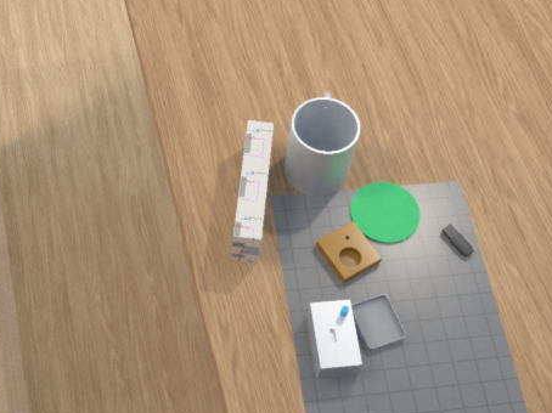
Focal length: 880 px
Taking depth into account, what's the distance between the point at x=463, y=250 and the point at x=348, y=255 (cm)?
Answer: 15.6 centimetres
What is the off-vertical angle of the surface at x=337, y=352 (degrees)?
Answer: 90 degrees
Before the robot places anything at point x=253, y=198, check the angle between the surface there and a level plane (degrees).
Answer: 0 degrees
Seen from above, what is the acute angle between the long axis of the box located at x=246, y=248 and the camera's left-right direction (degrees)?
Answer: 85 degrees
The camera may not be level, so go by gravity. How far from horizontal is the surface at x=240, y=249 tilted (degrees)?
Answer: 90 degrees
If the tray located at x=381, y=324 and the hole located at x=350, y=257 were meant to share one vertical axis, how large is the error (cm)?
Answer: 9.3 centimetres
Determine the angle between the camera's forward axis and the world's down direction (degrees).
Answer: 31 degrees
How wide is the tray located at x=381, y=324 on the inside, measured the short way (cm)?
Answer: 5.0 centimetres
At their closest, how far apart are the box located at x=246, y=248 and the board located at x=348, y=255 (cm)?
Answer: 7.4 centimetres
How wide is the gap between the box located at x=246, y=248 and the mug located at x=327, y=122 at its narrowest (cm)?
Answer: 2.2 centimetres
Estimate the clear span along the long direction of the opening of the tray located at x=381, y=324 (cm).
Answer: 6.1 centimetres
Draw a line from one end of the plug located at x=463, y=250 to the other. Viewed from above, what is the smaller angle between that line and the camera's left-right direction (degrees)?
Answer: 53 degrees
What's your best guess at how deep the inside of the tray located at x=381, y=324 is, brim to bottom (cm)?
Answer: 0.8 centimetres
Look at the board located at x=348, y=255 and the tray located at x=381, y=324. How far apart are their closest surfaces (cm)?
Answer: 3.3 centimetres
